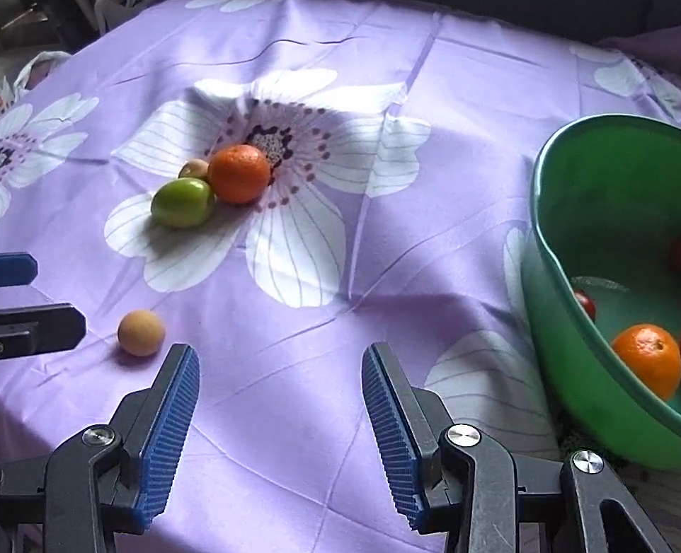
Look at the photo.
1. Relative to the camera, is the spot at pixel x=204, y=311 farther off than the spot at pixel x=129, y=474? Answer yes or no.
Yes.
2. how far between the spot at pixel x=334, y=186 and the spot at pixel x=432, y=128
(in m) No need to be exact.
0.08 metres.
3. Let me know the depth of the spot at pixel x=100, y=153. (in m) No need to be exact.
0.31 metres.
4. Between the spot at pixel x=611, y=57 and the spot at pixel x=204, y=311, how far is it? (in m) No need to be exact.
0.53 metres.
5. Estimate the camera's range to the spot at pixel x=334, y=186. (in m) No need to be exact.
0.28 metres.
6. which is nearer, the spot at pixel x=611, y=57 or the spot at pixel x=432, y=128
The spot at pixel x=432, y=128.
7. Please tell me the depth of the spot at pixel x=348, y=262 as seen from the camera. (in m) No need to be exact.
0.25 metres.
